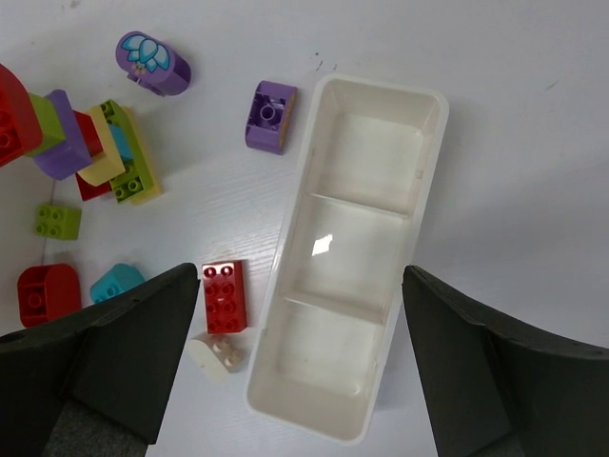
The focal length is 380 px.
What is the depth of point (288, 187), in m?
0.344
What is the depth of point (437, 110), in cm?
26.9
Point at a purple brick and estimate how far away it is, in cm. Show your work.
Position in the image: (150, 62)
Edges: (142, 85), (164, 43)
Size in the image = √((164 - 142)² + (85 - 43)²) = 47 px
True size ≈ 4.3 cm
Distance = focal length × true size / size in the image = 380 × 4.3 / 47 = 34.8 cm
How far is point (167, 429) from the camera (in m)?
0.361
